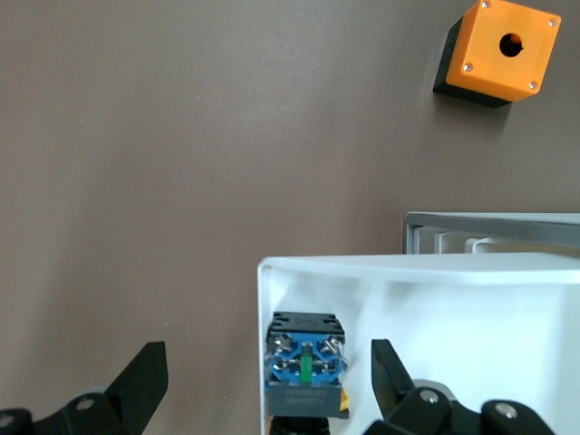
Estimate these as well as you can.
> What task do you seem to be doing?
I seem to be handling electrical switch parts at a white bin, perhaps to assemble a control box.
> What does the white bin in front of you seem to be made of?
Plastic
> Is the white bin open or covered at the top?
The white bin is open at the top.
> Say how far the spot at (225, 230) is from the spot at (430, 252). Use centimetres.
~21.6 cm
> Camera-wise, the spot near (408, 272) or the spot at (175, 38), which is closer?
the spot near (408, 272)
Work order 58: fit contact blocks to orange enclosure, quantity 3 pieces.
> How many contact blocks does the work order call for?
3 pieces
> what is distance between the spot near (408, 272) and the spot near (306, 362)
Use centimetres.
~5.8 cm
